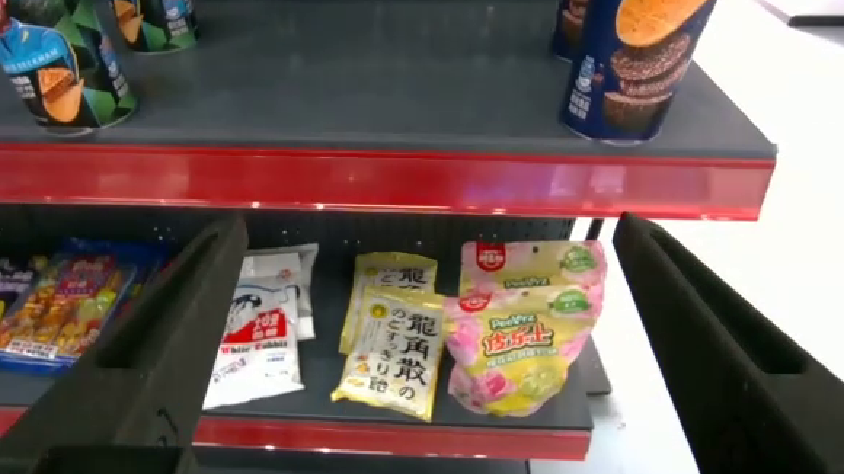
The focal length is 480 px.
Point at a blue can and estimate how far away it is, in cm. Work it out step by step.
Pixel: (646, 18)
Endpoints: (583, 41), (685, 69)
Size in pixels = √((685 - 583)² + (69 - 41)²) = 106 px
Physical size ≈ 6.2 cm
Distance = focal length · physical size / size in pixels = 480 · 6.2 / 106 = 28.1 cm
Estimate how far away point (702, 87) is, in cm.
37.3
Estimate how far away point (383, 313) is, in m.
0.72
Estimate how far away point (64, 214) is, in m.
0.81
